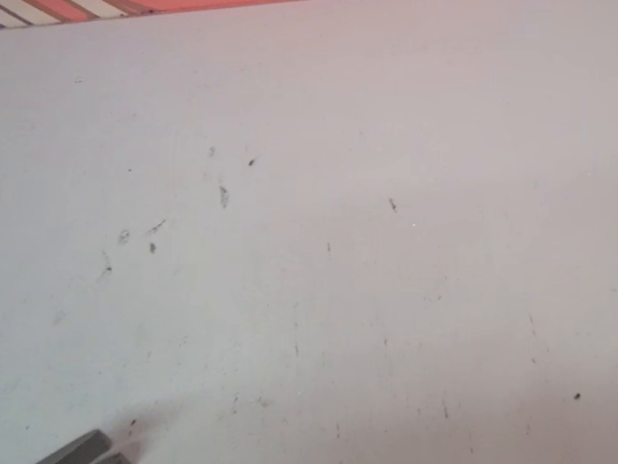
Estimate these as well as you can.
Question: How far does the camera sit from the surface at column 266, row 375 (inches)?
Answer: 8 inches.

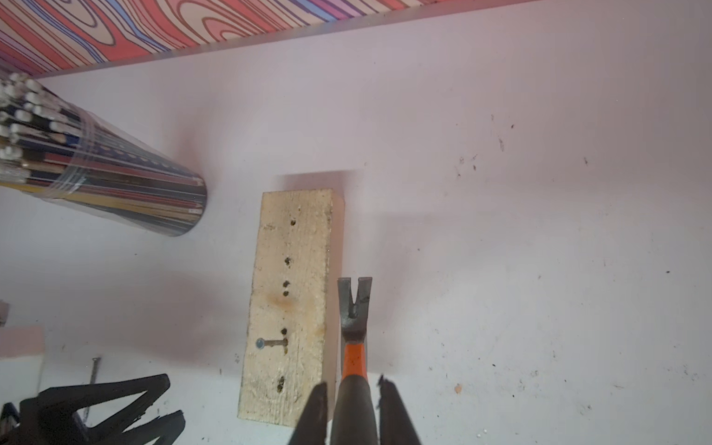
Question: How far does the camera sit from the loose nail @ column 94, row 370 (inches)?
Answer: 15 inches.

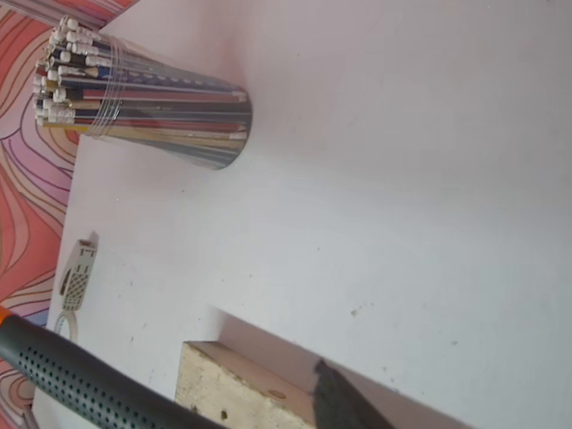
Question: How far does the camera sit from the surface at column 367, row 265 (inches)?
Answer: 12 inches.

